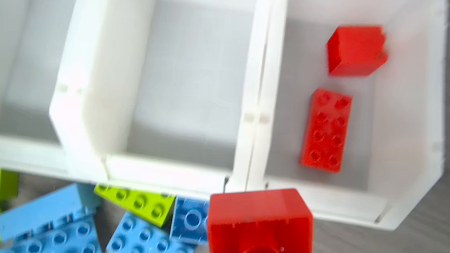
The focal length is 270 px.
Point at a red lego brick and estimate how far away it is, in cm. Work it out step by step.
Pixel: (323, 142)
Opposite edges: (319, 168), (333, 92)
Apparent size = sqrt((333 - 319)^2 + (168 - 92)^2) = 77 px
Real size ≈ 6.2 cm
Depth = focal length * real size / apparent size = 270 * 6.2 / 77 = 21.7 cm
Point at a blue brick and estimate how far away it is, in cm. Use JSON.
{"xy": [140, 244], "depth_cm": 21.8}
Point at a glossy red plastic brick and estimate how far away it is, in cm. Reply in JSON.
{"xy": [355, 45], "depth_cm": 22.9}
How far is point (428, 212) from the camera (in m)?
0.24
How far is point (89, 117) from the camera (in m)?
0.18
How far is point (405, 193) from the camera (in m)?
0.19
